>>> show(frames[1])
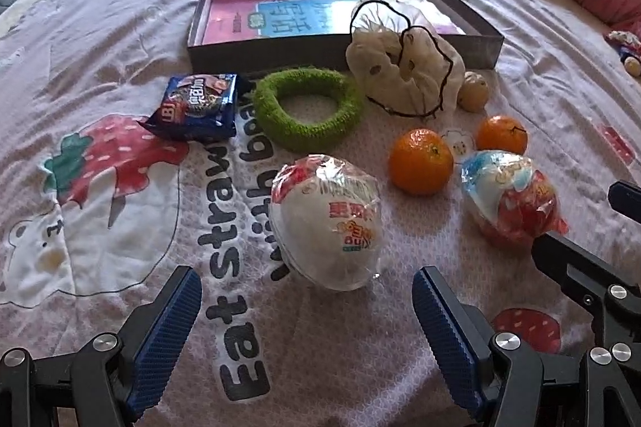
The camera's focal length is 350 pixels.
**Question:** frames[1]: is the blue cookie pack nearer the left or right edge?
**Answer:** Left

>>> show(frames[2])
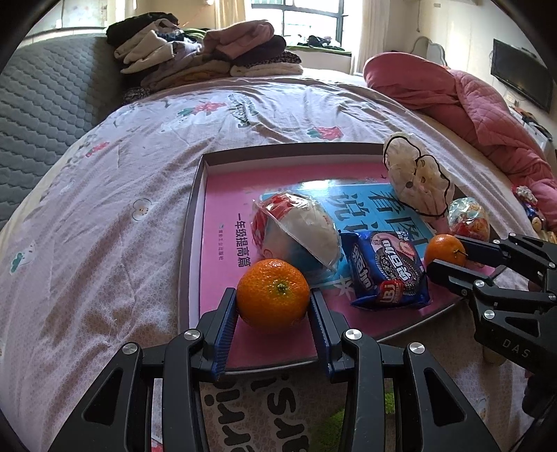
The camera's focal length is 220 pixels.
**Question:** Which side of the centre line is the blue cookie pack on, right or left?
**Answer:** Right

